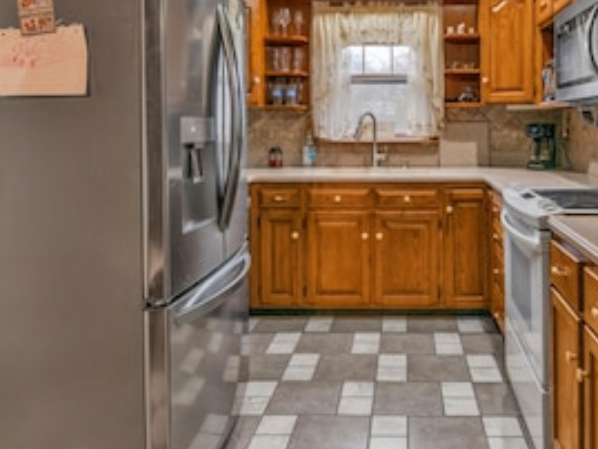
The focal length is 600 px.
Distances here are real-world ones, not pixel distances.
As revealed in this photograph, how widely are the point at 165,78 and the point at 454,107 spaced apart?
113 inches

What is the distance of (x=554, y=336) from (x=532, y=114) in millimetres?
2564

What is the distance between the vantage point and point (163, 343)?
1897 mm

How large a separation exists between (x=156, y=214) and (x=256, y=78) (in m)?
2.44

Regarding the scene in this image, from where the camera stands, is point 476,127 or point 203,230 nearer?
point 203,230

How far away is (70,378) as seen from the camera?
6.35 ft

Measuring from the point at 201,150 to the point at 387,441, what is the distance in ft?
4.38

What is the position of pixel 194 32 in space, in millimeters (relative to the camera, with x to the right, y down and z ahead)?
(-322, -619, 1899)

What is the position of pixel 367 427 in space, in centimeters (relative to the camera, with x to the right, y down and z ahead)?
(30, 80, 255)

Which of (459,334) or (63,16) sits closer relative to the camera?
(63,16)

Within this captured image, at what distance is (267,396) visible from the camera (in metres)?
2.91

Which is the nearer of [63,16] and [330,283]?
[63,16]

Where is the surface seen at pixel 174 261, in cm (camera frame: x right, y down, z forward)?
(-35, 9, 189)

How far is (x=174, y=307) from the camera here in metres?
1.92

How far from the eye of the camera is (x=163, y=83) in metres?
1.77

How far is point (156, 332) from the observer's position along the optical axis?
6.19 ft

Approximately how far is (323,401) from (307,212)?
1.35 metres

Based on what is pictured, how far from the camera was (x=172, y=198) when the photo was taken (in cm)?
184

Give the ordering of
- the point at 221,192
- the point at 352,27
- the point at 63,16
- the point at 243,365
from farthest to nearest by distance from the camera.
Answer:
1. the point at 352,27
2. the point at 243,365
3. the point at 221,192
4. the point at 63,16

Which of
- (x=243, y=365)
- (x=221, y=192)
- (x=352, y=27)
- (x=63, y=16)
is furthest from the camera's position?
(x=352, y=27)

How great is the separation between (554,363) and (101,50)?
5.75 feet

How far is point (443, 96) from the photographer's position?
13.6 feet

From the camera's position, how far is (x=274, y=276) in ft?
13.0
